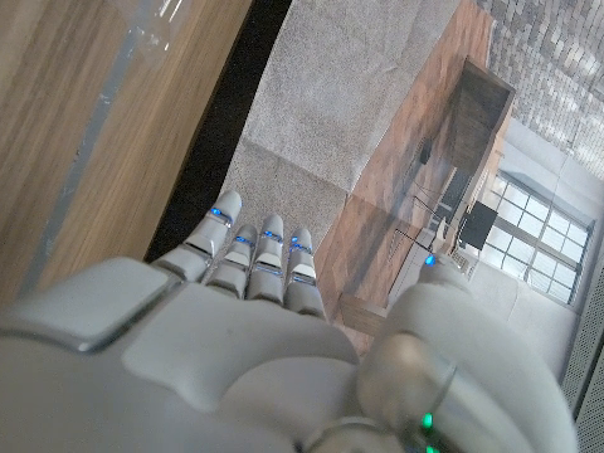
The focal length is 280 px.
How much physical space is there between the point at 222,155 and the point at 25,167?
29.8 centimetres

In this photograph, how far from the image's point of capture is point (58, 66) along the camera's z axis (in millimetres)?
178

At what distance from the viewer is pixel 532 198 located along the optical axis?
20.98 inches

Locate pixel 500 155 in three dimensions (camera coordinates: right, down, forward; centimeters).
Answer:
(38.2, -12.6, 51.6)

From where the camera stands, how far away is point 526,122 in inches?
20.56

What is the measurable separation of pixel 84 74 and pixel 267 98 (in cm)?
27.8

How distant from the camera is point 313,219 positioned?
0.468 metres

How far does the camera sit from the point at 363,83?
1.535 ft

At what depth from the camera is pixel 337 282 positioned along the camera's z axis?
0.481m

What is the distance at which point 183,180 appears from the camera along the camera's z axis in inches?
18.55

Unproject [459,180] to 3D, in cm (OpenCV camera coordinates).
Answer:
(29.7, -7.9, 50.5)

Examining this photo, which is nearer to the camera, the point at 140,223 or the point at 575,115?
the point at 140,223

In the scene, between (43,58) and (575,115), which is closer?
(43,58)

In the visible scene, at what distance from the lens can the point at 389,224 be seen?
1.604 ft

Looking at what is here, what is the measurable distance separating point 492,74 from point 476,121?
3.39 inches

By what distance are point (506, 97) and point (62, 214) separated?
2.225 ft

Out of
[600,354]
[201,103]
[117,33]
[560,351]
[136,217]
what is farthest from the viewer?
[600,354]

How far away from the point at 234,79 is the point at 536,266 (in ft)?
2.188

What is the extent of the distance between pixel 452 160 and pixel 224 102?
1.350 feet

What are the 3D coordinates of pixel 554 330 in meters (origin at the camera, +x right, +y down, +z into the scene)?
(0.541, 0.206, 0.560)

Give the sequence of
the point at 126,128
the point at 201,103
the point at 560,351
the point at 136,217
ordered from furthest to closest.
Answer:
1. the point at 560,351
2. the point at 201,103
3. the point at 136,217
4. the point at 126,128

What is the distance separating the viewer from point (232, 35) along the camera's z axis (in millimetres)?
443

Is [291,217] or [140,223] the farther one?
[291,217]
